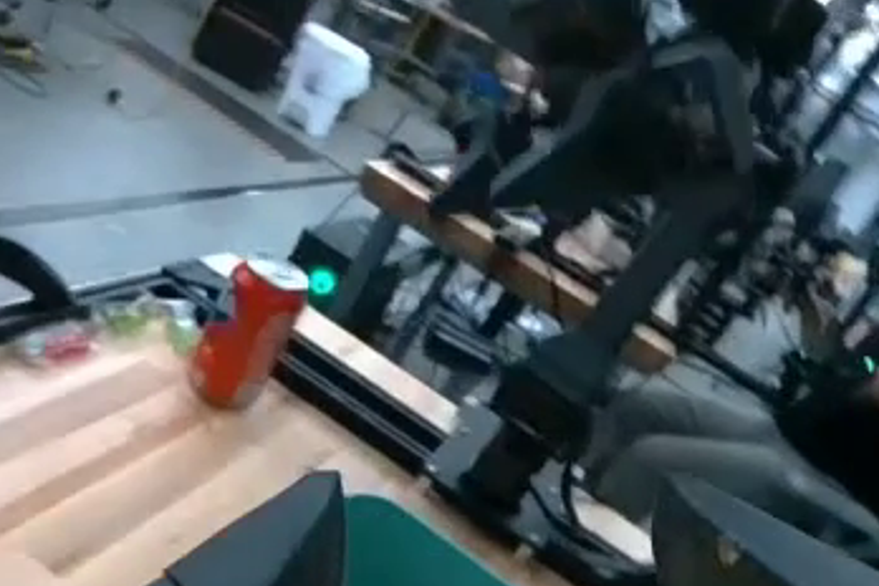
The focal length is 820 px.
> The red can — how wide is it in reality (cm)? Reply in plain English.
The red can: about 5.7 cm.
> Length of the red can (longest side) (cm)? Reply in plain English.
My estimate is 12.8 cm.
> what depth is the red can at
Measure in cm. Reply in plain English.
About 66.2 cm from the camera.
